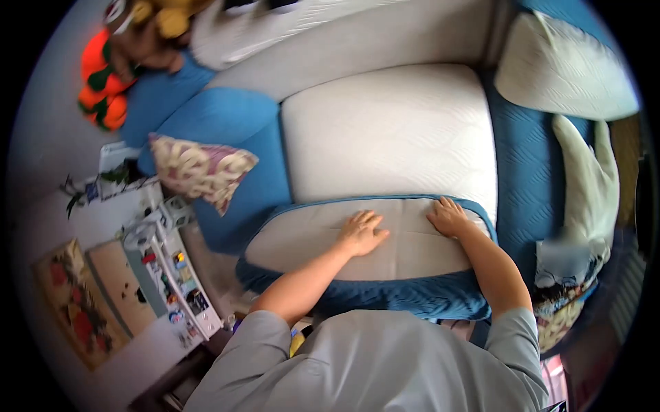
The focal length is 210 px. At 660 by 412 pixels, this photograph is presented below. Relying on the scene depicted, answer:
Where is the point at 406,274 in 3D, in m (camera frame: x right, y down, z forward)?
(0.157, 0.139, 0.397)

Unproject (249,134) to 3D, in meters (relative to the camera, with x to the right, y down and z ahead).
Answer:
(-0.320, -0.292, 0.780)

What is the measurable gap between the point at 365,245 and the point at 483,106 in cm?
63.8

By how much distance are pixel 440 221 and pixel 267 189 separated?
679 mm

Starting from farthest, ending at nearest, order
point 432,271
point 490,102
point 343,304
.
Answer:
point 490,102 > point 343,304 > point 432,271

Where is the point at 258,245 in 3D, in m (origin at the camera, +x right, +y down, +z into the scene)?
(-0.218, 0.123, 0.629)

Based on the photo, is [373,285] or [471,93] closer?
[373,285]

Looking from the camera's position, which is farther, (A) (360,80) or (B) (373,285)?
(A) (360,80)

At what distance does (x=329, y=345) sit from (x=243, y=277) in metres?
0.47

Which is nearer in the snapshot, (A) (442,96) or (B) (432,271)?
(B) (432,271)

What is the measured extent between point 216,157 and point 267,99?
0.988 ft

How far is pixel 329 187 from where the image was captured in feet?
2.41

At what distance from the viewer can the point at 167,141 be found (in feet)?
1.88

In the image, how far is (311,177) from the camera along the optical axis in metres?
0.77

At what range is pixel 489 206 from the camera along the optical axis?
0.61 m

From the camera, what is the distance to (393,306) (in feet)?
1.27

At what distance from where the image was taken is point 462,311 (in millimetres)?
347

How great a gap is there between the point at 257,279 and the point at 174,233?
2.32 meters

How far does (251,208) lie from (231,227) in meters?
0.22

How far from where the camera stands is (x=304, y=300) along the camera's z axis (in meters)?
0.34

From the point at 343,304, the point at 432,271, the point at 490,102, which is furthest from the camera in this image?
the point at 490,102

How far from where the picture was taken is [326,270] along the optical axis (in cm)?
39.2

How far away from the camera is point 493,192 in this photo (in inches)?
23.67
